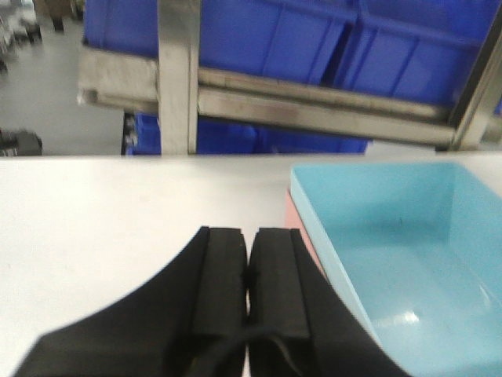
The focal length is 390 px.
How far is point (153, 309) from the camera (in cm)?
7.1
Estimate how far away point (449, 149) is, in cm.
83.6
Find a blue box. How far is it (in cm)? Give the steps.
Pixel: (412, 50)
Endpoints: (351, 34), (477, 54)
Apparent size = √((477 − 351)² + (54 − 34)²) = 128 px
True size ≈ 26.0 cm
Depth = focal length × true size ÷ apparent size = 390 × 26.0 ÷ 128 = 79.2 cm
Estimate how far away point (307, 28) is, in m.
0.692
